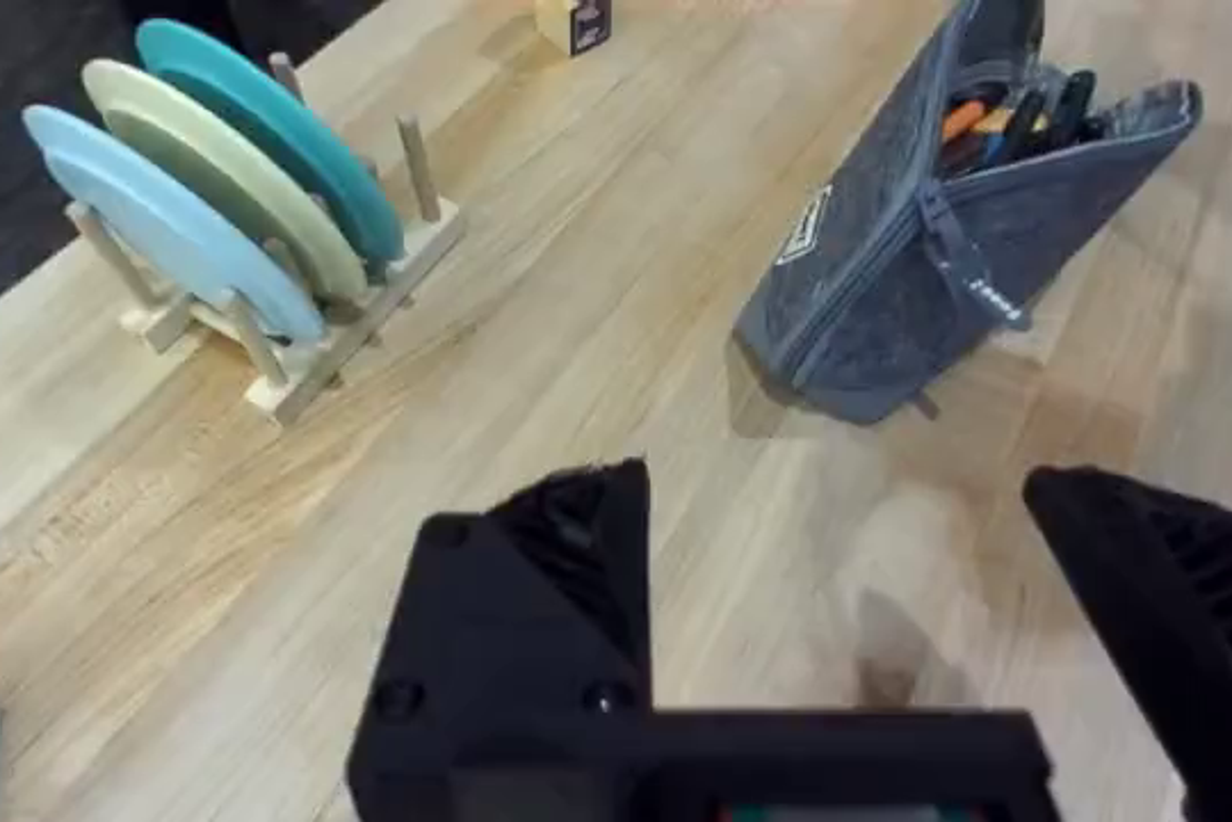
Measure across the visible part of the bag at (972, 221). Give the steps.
Physical size ≈ 10.7 cm
Edge pixels: (865, 132), (1047, 284)
Size in the image = √((1047 − 865)² + (284 − 132)²) = 237 px
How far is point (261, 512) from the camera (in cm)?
32.0
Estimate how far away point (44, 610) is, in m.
0.296
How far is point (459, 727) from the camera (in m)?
0.094
